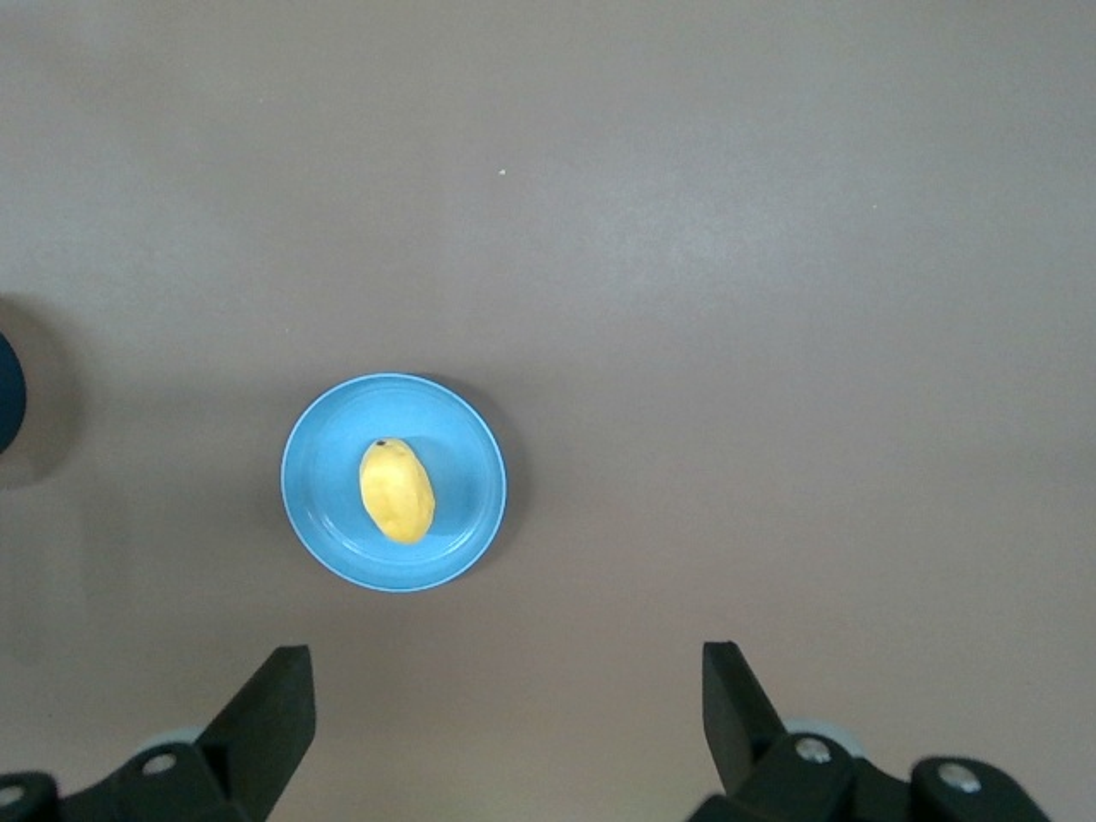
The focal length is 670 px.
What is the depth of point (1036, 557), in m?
0.594
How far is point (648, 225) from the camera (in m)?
0.554
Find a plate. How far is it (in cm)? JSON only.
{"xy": [374, 406], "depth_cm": 57.8}
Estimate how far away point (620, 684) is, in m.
0.623
